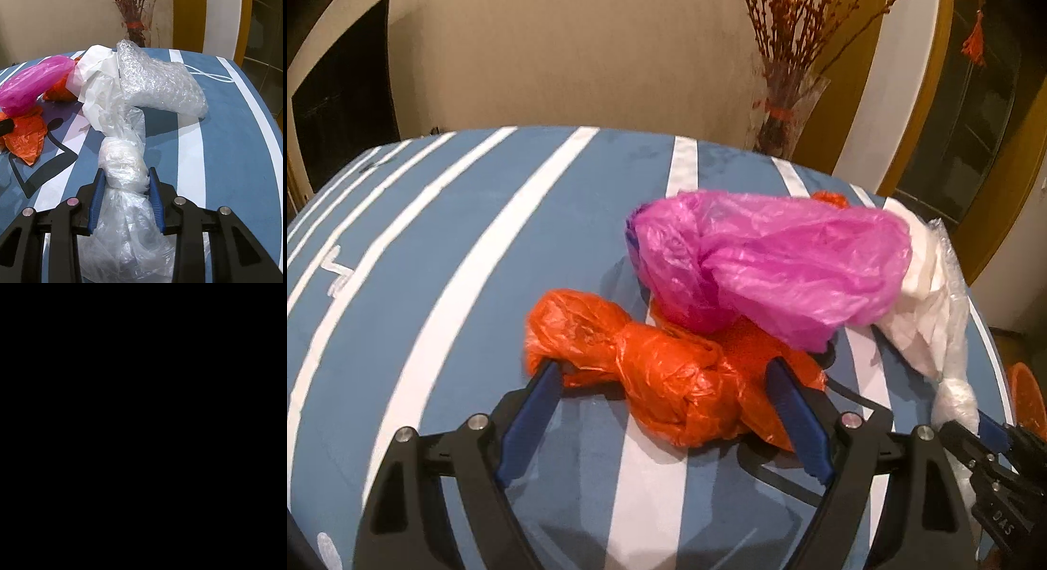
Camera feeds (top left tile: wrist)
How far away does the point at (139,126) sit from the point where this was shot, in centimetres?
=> 14.1 centimetres.
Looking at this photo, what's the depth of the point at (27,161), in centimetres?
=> 13.8 centimetres.
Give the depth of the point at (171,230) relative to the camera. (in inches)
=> 2.6 inches.
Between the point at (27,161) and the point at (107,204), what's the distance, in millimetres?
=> 112 millimetres.
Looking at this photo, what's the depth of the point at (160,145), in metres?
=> 0.161 metres.
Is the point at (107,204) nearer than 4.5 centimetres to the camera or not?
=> No.
